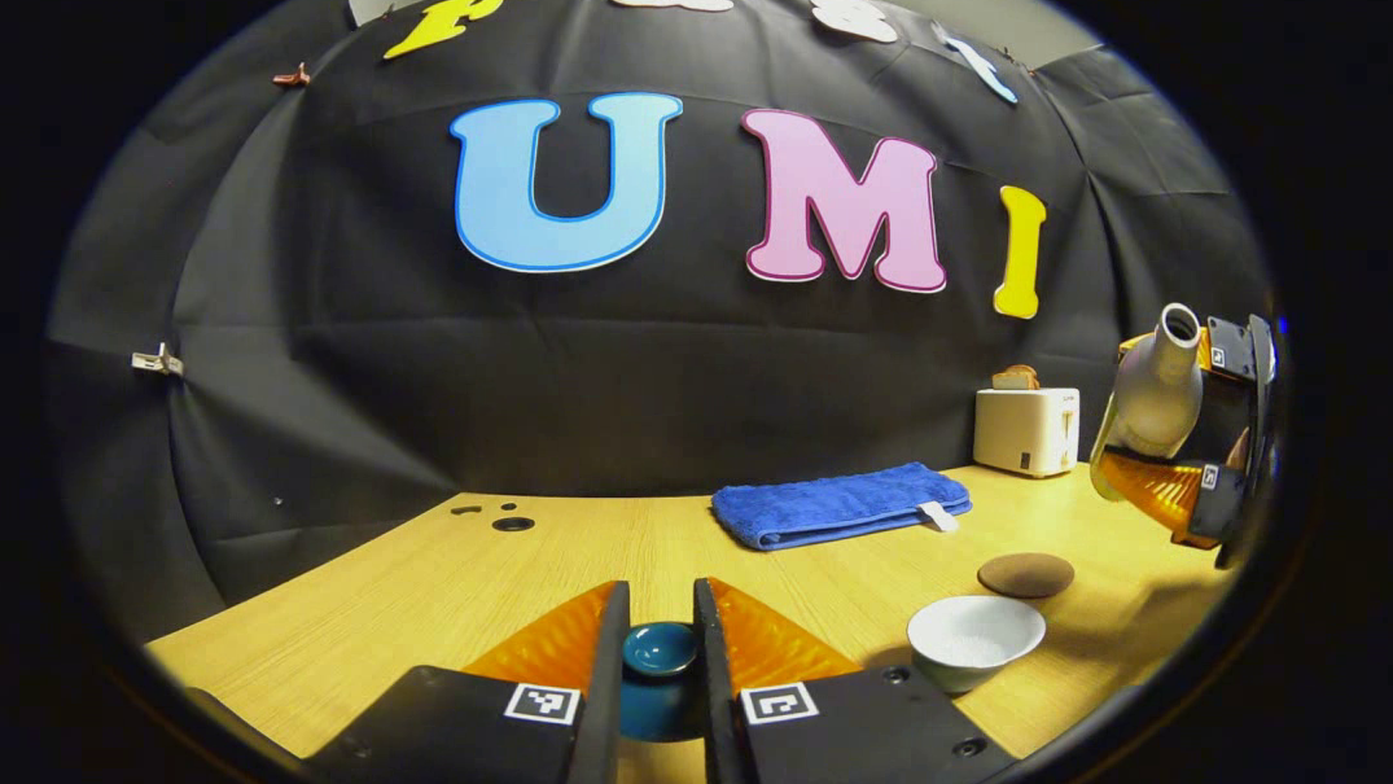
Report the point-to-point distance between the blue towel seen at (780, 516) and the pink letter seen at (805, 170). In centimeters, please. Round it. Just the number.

55

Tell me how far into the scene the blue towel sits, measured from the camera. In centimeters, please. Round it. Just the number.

46

